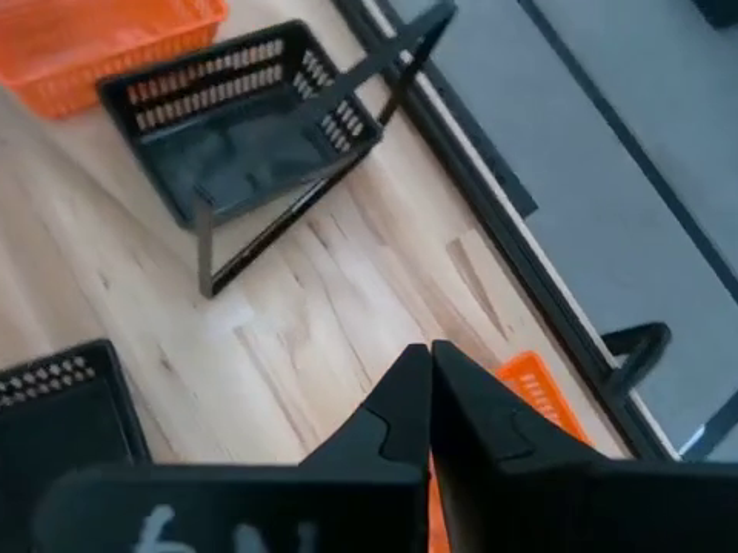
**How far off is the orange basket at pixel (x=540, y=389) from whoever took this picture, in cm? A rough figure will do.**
39 cm.

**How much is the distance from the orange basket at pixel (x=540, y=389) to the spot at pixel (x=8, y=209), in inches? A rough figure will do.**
17 in.

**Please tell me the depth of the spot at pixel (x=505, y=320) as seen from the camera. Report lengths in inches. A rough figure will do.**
18 in.

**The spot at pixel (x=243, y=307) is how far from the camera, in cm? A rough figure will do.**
40 cm.

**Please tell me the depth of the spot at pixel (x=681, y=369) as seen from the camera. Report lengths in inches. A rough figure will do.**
61 in.

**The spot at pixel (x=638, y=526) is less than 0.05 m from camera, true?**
Yep.

